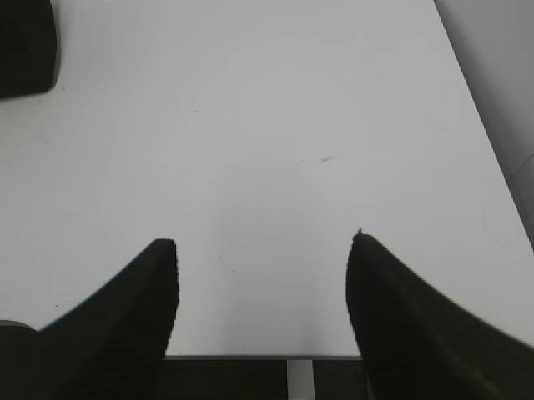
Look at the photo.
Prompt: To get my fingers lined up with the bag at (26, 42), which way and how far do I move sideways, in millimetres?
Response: left 187 millimetres

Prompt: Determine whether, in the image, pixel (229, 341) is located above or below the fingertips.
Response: below

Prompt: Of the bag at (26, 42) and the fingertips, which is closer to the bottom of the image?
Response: the fingertips

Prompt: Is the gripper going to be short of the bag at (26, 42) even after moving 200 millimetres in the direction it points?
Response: yes

